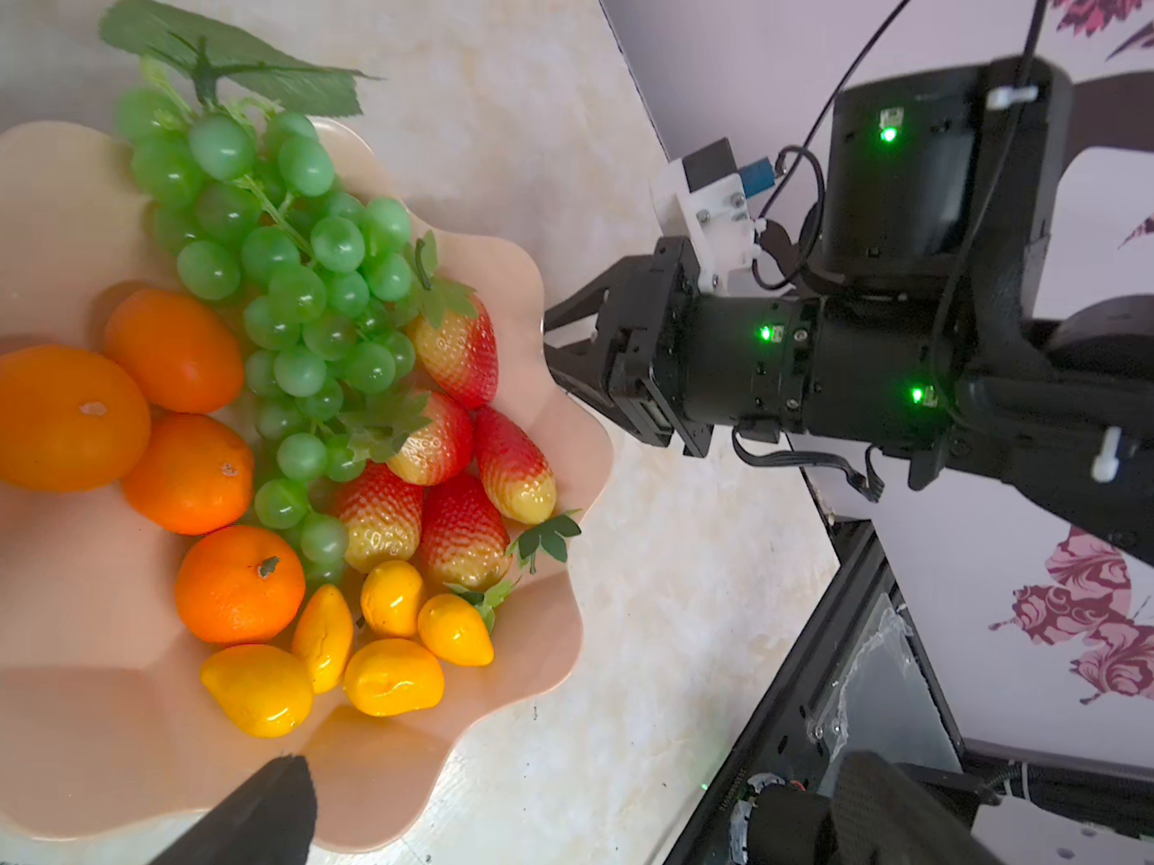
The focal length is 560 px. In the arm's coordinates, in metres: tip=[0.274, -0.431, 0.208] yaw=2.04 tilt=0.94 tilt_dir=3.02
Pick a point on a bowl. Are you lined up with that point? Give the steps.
Bowl: at (24, 603)
Where the gripper would land if it went straight down: (319, 708)
Error right in the image: about -0.092 m
Error up in the image: about 0.035 m
Image right, in the arm's axes = (cos(yaw), sin(yaw)) = (cos(2.04), sin(2.04)) = (-0.452, 0.892)
Image up, in the arm's axes = (-sin(yaw), cos(yaw)) = (-0.892, -0.452)
Move = error right * image right + error up * image up = -0.092 * (-0.452, 0.892) + 0.035 * (-0.892, -0.452) = (0.010, -0.098) m
Goal = tip + move = (0.274, -0.431) + (0.010, -0.098) = (0.284, -0.529) m
Distance to move = sqrt(0.010^2 + (-0.098)^2) = 0.099 m
Lined up (within 0.02 m)? 0.099 >= 0.02, so no
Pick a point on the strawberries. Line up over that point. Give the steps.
Strawberries: at (454, 524)
Where the gripper would land if it went straight down: (319, 708)
Error right in the image: about 0.048 m
Error up in the image: about 0.072 m
Image right, in the arm's axes = (cos(yaw), sin(yaw)) = (cos(2.04), sin(2.04)) = (-0.452, 0.892)
Image up, in the arm's axes = (-sin(yaw), cos(yaw)) = (-0.892, -0.452)
Move = error right * image right + error up * image up = 0.048 * (-0.452, 0.892) + 0.072 * (-0.892, -0.452) = (-0.086, 0.010) m
Goal = tip + move = (0.274, -0.431) + (-0.086, 0.010) = (0.188, -0.421) m
Distance to move = sqrt((-0.086)^2 + 0.010^2) = 0.087 m
Lined up before the move (within 0.02 m)? 0.087 >= 0.02, so no
